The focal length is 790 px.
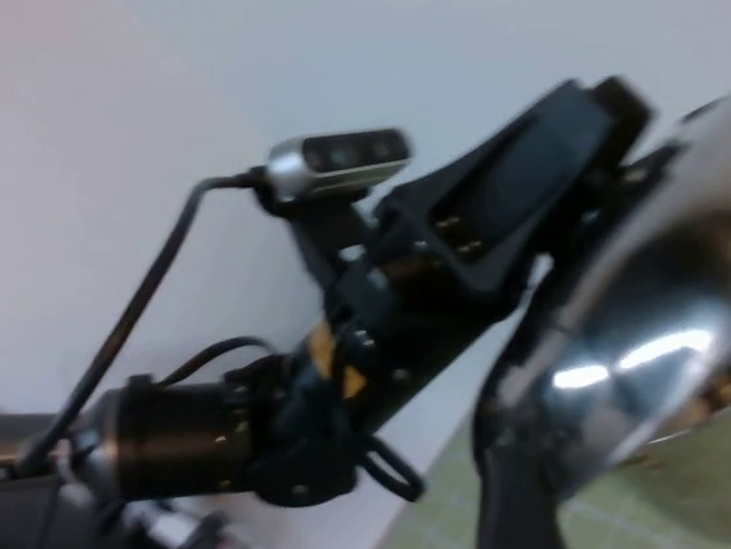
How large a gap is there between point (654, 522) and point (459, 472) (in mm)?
211

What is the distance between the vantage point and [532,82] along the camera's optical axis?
2.598 ft

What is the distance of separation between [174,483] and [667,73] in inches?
21.86

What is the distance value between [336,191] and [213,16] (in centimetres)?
44.5

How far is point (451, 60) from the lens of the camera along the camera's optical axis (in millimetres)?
791

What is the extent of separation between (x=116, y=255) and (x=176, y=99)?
0.498 feet

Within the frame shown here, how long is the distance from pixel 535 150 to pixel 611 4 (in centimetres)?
43.7

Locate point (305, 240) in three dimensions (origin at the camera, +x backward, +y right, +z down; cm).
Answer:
(-32.3, -2.5, -1.4)

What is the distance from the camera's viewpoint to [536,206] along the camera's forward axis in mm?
281

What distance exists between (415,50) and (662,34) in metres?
0.23

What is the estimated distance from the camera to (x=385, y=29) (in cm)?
76.0

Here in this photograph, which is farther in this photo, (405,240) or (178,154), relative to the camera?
(178,154)

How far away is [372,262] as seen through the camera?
290 millimetres

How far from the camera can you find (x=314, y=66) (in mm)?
751

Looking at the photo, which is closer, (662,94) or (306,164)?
(306,164)

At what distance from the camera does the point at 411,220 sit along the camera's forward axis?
28.2 cm

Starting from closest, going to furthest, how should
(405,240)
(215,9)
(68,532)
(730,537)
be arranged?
1. (405,240)
2. (68,532)
3. (730,537)
4. (215,9)

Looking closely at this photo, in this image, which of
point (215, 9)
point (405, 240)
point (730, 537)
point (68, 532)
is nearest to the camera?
point (405, 240)

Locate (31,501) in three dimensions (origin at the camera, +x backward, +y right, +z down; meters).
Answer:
(-0.373, -0.159, 0.108)

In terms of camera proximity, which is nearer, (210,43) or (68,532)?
(68,532)

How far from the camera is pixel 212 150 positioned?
736 millimetres

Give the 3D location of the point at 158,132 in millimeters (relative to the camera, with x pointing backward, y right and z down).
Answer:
(-714, -188, -129)

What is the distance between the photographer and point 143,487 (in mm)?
340
